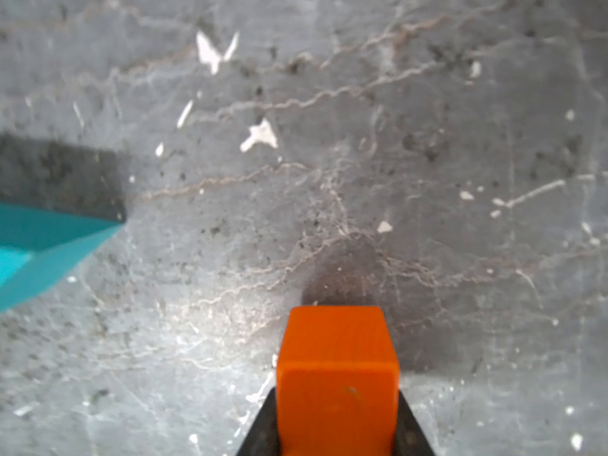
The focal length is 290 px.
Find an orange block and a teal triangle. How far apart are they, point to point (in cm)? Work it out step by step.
Orange block: pixel (336, 391), depth ≈ 7.2 cm
Teal triangle: pixel (8, 249), depth ≈ 6.6 cm
Gap in the image plane ≈ 8.1 cm
Depth gap = 7.2 - 6.6 = 0.6 cm
Straight-line distance = √(gap in the image plane² + depth gap²) = √(8.1² + 0.6²) = 8.1 cm
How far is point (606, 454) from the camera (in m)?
0.115
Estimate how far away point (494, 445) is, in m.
0.114
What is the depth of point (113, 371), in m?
0.108
